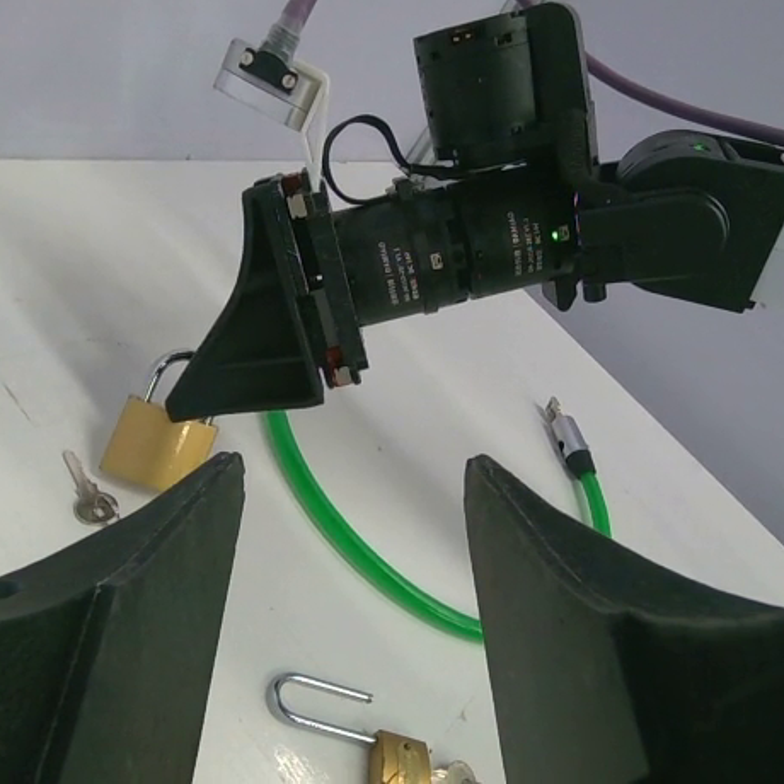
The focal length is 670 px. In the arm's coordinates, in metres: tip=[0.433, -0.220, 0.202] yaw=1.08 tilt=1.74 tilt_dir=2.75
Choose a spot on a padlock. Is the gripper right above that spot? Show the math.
Padlock: at (152, 450)
Where the gripper would land: (110, 764)
Error right in the picture ≈ -0.026 m (as if seen from straight overhead; perspective puts the point's pixel right of the landing spot)
Error up in the picture ≈ 0.139 m
Picture right, in the arm's axes = (cos(yaw), sin(yaw)) = (cos(1.08), sin(1.08)) = (0.471, 0.882)
Picture up, in the arm's axes = (-sin(yaw), cos(yaw)) = (-0.882, 0.471)
Move = error right × picture right + error up × picture up = -0.026 × (0.471, 0.882) + 0.139 × (-0.882, 0.471) = (-0.135, 0.043) m
Goal = tip + move = (0.433, -0.220) + (-0.135, 0.043) = (0.298, -0.177) m
Length of the move = √((-0.135)² + 0.043²) = 0.142 m
Lined up (within 0.02 m)? 0.142 ≥ 0.02, so no
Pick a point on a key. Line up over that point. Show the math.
Key: at (96, 507)
Where the gripper would land: (110, 764)
Error right in the picture ≈ -0.041 m
Error up in the picture ≈ 0.106 m
Picture right, in the arm's axes = (cos(yaw), sin(yaw)) = (cos(1.08), sin(1.08)) = (0.471, 0.882)
Picture up, in the arm's axes = (-sin(yaw), cos(yaw)) = (-0.882, 0.471)
Move = error right × picture right + error up × picture up = -0.041 × (0.471, 0.882) + 0.106 × (-0.882, 0.471) = (-0.113, 0.014) m
Goal = tip + move = (0.433, -0.220) + (-0.113, 0.014) = (0.320, -0.206) m
Length of the move = √((-0.113)² + 0.014²) = 0.114 m
Already lined up (within 0.02 m)? 0.114 ≥ 0.02, so no
